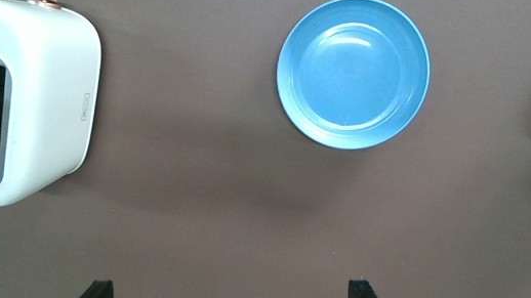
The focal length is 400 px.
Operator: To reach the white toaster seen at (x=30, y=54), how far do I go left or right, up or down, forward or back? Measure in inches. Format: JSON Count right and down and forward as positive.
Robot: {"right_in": -8.6, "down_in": -4.9, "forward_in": 9.6}
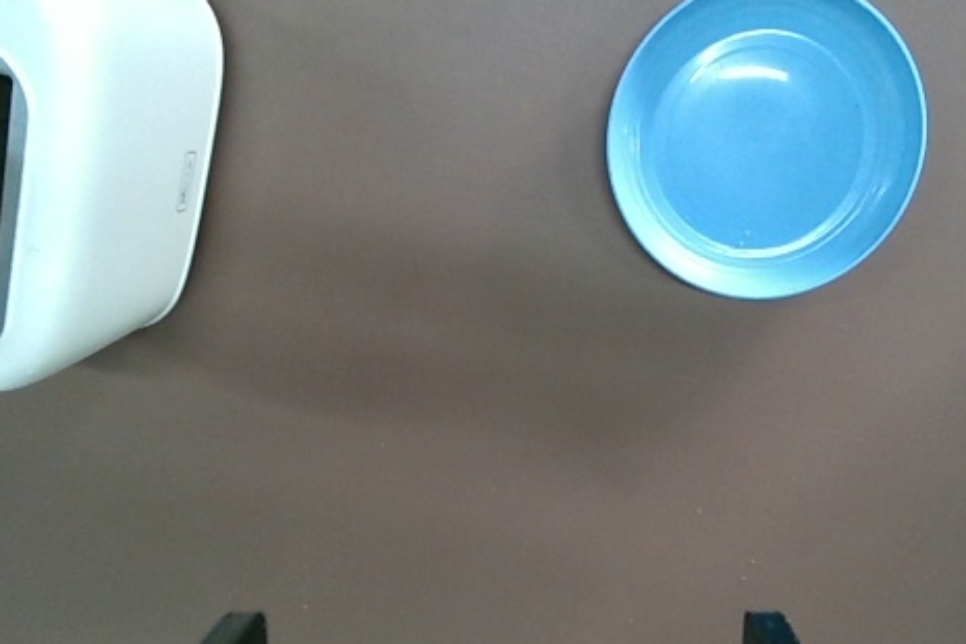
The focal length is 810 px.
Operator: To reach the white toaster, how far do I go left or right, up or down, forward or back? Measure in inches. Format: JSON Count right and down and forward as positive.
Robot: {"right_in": -8.3, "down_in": -6.4, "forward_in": 8.0}
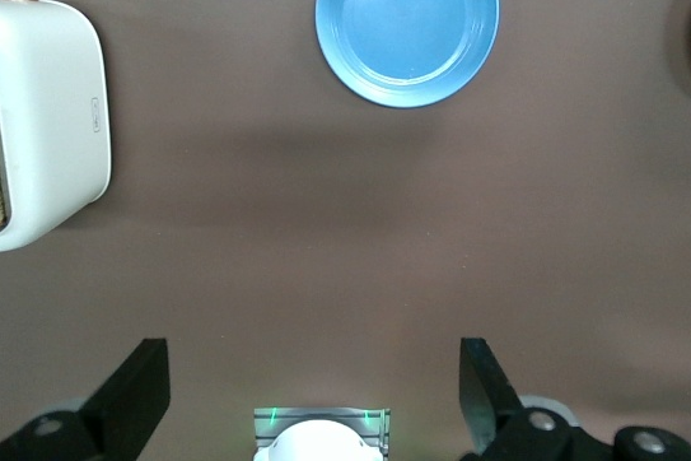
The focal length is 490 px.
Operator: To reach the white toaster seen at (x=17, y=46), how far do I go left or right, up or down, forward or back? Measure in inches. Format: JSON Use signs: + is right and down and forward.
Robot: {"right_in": -10.6, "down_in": -5.4, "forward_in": 10.2}
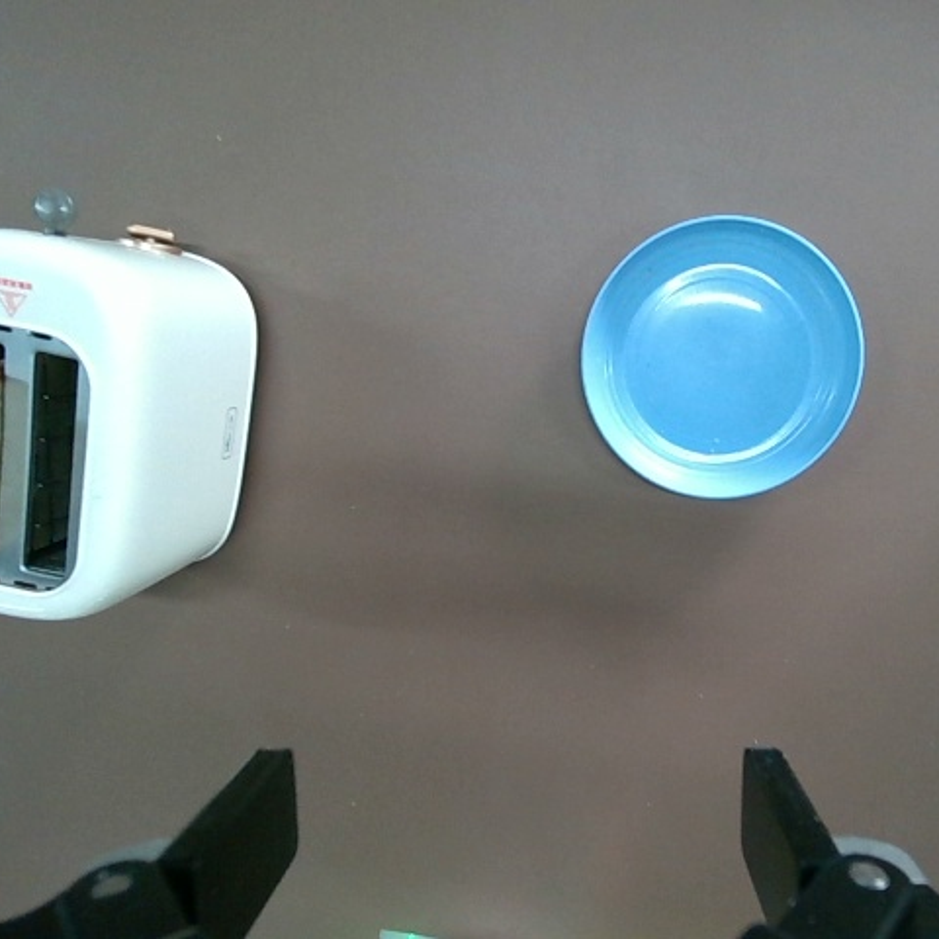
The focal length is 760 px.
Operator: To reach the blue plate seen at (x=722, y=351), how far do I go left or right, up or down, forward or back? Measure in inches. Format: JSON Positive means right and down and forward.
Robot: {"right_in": 4.8, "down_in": -4.7, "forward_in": 15.8}
